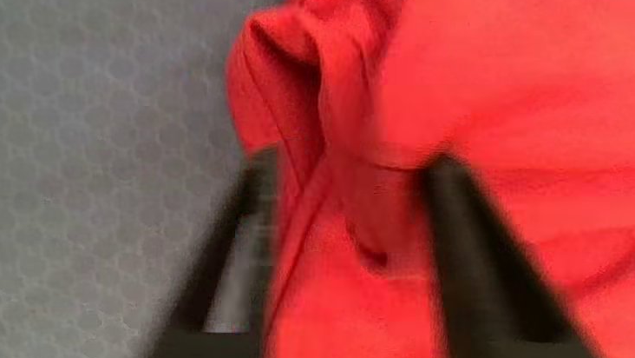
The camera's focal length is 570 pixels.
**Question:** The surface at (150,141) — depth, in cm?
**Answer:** Roughly 15.5 cm

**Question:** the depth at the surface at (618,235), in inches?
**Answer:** Roughly 7.0 in

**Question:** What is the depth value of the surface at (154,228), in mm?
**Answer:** Roughly 156 mm

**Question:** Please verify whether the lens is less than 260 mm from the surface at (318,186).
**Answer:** Yes

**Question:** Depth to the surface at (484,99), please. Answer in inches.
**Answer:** Roughly 5.7 in

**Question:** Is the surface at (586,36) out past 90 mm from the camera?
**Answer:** Yes

